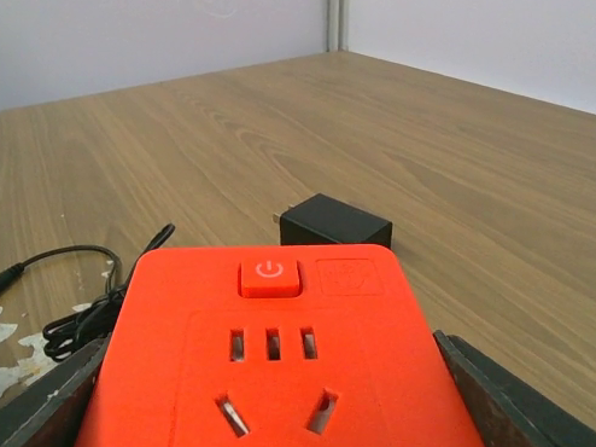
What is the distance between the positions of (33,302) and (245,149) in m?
0.19

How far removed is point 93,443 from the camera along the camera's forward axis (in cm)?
6.6

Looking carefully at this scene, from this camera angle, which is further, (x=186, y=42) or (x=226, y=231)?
(x=186, y=42)

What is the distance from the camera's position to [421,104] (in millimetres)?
439

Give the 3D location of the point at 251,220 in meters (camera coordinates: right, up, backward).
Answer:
(-0.027, 0.002, -0.273)

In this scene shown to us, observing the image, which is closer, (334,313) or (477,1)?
(334,313)

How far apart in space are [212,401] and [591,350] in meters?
0.16

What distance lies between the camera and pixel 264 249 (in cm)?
9.9

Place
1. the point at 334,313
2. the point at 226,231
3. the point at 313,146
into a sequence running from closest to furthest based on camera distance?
the point at 334,313 < the point at 226,231 < the point at 313,146

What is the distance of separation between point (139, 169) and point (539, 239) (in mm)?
256

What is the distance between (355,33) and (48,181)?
561 millimetres

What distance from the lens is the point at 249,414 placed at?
7.2 cm

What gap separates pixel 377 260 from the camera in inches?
3.98

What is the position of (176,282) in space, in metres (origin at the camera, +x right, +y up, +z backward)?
(-0.024, -0.011, -0.092)

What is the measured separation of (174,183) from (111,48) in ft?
1.23

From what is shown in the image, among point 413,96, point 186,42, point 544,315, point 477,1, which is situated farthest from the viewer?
point 186,42

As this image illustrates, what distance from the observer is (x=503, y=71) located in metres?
0.53

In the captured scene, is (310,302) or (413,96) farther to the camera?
(413,96)

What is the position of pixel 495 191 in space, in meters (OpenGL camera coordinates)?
(0.122, 0.020, -0.297)

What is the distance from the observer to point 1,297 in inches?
8.75

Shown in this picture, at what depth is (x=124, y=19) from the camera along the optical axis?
0.58 m

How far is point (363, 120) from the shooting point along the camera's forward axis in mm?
408

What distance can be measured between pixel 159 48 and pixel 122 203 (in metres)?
0.41
